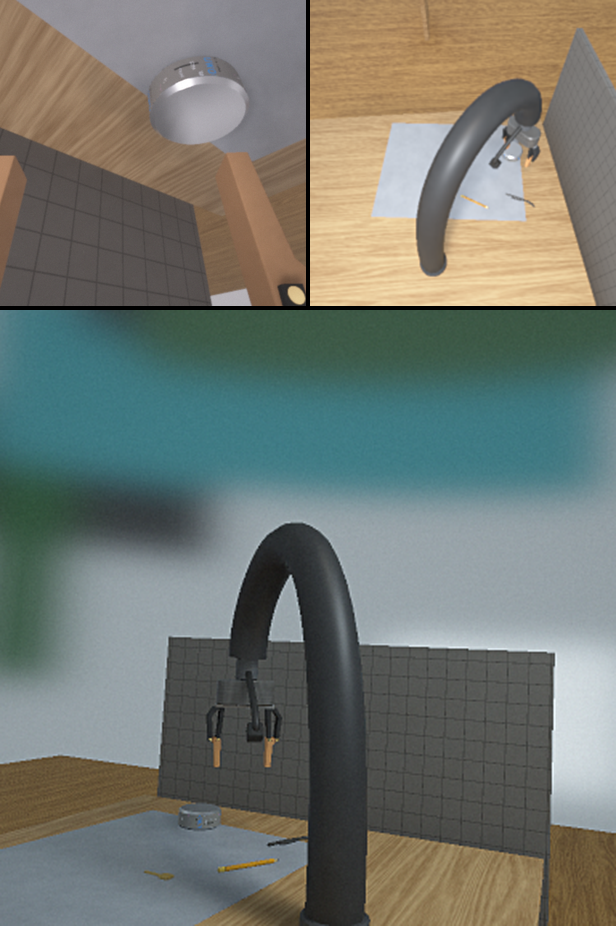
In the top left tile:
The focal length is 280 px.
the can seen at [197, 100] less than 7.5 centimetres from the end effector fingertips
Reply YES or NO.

NO

